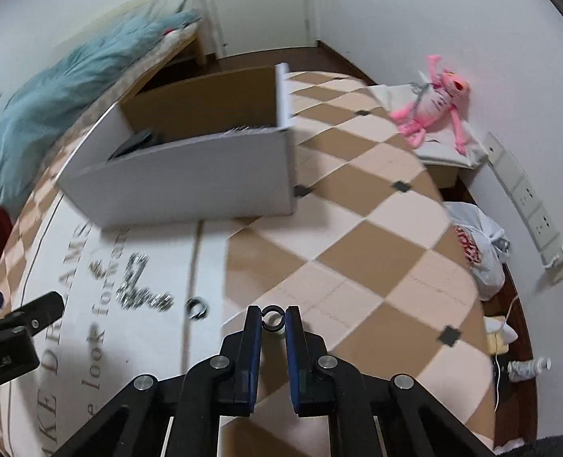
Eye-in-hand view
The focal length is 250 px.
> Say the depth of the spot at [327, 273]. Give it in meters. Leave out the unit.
0.148
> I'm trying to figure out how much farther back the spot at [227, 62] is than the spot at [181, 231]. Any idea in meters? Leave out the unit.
1.606
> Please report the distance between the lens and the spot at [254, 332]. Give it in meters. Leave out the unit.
0.090
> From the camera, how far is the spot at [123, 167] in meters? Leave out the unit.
0.128
